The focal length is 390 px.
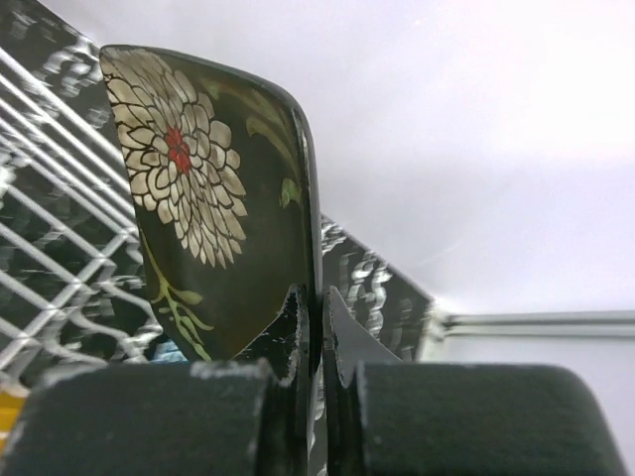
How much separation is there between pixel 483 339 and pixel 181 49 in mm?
604

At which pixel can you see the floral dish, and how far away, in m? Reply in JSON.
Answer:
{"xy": [208, 198], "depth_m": 0.158}

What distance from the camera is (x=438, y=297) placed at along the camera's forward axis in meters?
0.646

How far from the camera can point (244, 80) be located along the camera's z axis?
0.406 ft

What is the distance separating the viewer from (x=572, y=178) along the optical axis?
333mm

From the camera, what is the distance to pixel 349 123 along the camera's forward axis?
1.236 feet

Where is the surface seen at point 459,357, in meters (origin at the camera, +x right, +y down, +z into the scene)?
(0.238, 0.198, 0.665)

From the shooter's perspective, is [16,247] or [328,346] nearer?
[328,346]

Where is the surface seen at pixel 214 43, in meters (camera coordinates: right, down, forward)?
(-0.097, -0.181, 0.351)

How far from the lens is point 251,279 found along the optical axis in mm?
158

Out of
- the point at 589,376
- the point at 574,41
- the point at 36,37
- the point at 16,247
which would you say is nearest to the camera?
the point at 574,41

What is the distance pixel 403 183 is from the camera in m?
0.425

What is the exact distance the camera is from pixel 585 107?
27.7 centimetres

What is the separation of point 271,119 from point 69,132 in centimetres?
36.9

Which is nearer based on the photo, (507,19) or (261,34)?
(507,19)

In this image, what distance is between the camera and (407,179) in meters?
0.418

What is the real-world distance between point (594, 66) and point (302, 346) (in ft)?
0.927

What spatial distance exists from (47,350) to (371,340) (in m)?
0.375
